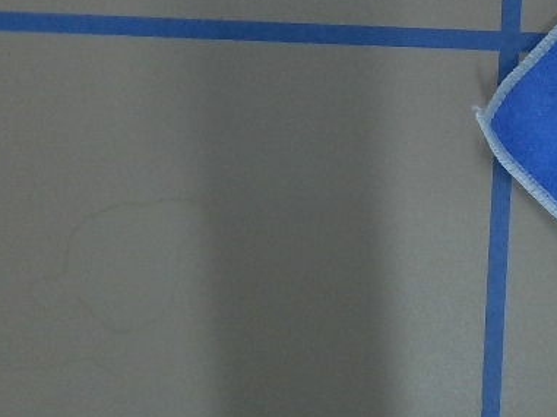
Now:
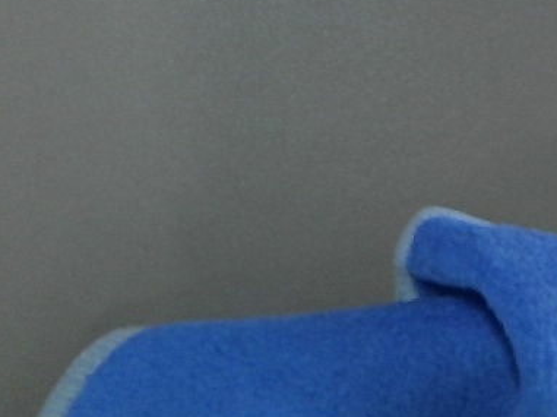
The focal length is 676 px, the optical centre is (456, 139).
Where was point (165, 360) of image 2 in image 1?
out of view
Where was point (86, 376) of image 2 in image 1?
out of view
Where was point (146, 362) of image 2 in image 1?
out of view
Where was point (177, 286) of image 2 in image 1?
out of view
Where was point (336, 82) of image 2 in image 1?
out of view
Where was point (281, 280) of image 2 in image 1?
out of view
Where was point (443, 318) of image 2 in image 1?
out of view
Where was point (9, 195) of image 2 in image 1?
out of view
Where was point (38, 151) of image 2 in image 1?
out of view
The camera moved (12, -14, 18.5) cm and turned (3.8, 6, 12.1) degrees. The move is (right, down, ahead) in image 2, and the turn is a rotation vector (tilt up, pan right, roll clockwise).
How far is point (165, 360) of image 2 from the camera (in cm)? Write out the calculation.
In image 1: out of view, so can't triangulate
Depth ≈ 15.5 cm
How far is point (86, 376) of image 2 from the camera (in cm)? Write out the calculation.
In image 1: out of view, so can't triangulate
Depth ≈ 15.7 cm
